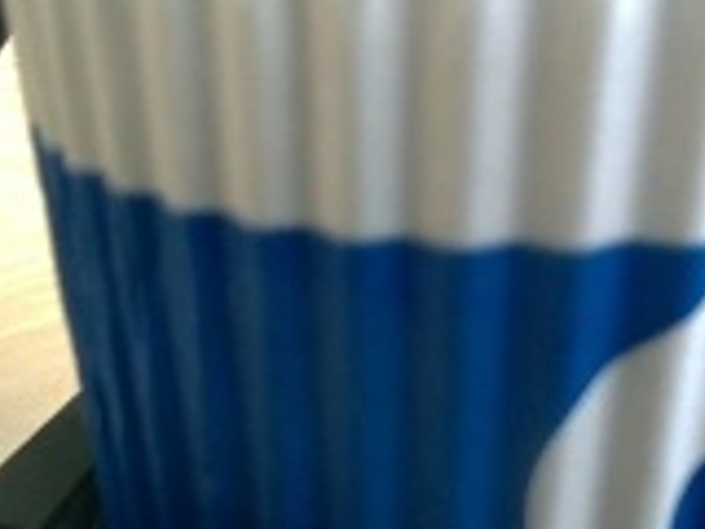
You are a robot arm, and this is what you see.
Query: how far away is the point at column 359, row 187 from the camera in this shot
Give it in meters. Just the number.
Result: 0.047
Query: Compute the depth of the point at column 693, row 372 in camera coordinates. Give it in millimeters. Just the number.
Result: 45
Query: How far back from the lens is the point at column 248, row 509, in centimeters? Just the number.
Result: 5.6
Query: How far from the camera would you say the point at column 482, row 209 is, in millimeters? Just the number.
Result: 45
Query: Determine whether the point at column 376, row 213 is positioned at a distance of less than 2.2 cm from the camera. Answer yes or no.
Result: No
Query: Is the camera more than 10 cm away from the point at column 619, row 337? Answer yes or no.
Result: No
